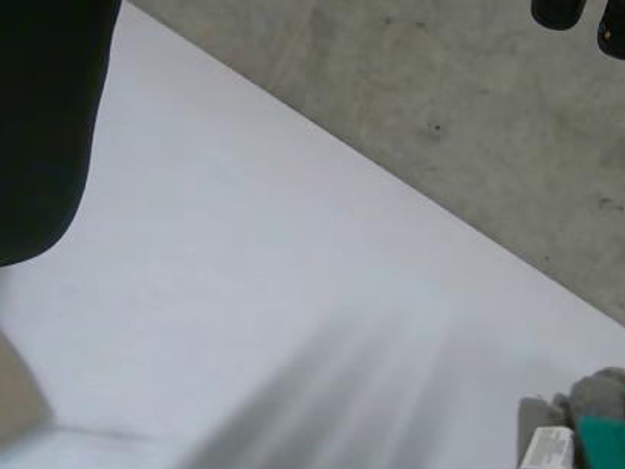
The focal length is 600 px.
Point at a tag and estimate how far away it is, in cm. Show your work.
Pixel: (550, 448)
Opposite edges: (527, 448), (572, 467)
Apparent span = sqrt((572 - 527)^2 + (467 - 448)^2) = 49 px
True span ≈ 2.9 cm
Distance = focal length * true span / apparent span = 600 * 2.9 / 49 = 35.5 cm
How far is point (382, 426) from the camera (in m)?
0.34
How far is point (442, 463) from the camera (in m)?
0.34
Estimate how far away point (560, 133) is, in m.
0.65
